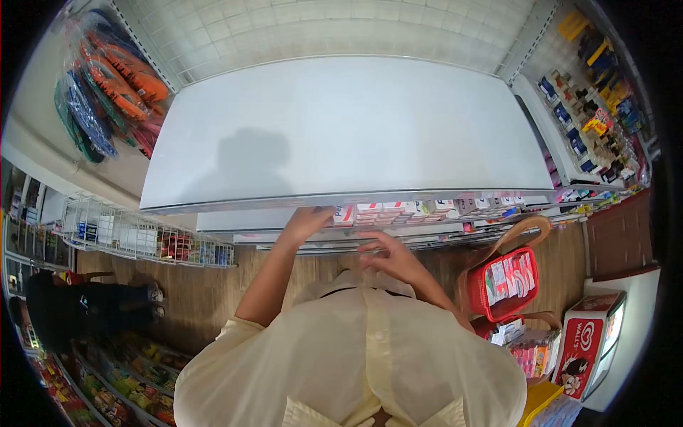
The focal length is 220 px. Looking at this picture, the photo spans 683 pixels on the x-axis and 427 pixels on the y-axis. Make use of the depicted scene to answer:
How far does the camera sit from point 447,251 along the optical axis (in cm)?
133.4

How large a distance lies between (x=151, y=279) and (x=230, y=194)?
1763 mm

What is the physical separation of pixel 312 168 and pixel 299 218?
14.1 centimetres

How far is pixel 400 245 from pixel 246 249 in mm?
1255

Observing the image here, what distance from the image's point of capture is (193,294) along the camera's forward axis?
1.314 m

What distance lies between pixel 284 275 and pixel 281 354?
21.1cm

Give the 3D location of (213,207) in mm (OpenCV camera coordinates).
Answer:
(-191, -6, 318)

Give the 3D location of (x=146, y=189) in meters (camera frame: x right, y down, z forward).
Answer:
(-0.383, -0.047, 0.332)

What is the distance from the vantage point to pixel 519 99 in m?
0.362

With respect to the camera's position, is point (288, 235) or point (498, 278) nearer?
point (288, 235)

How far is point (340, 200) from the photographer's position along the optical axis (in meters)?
0.312

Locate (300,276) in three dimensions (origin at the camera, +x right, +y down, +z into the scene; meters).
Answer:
(-0.204, 0.422, 1.383)

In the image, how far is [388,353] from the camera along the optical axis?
19.0cm

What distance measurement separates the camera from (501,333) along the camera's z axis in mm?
609

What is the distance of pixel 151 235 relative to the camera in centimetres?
66.5

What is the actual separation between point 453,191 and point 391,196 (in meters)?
0.103

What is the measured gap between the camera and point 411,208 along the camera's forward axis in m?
0.424

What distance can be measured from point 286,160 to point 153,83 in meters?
0.432

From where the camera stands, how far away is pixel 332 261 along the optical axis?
55.29 inches
